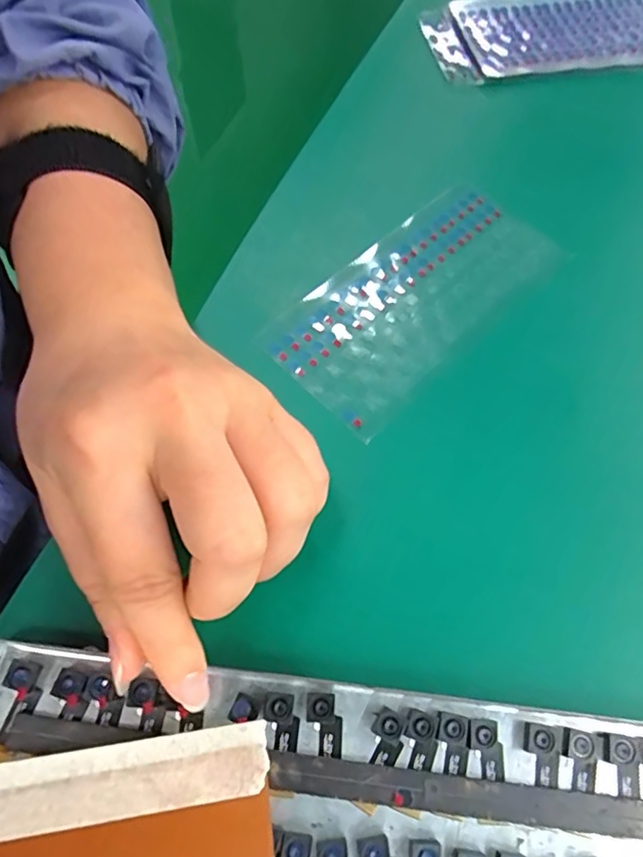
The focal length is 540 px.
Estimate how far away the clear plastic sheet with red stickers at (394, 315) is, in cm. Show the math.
Opposite edges: (309, 394), (501, 210)
Physical size ~ 11.2 cm
Size in pixels = sqrt((501 - 309)**2 + (394 - 210)**2) = 266 px
Distance = focal length * physical size / size in pixels = 540 * 11.2 / 266 = 22.7 cm
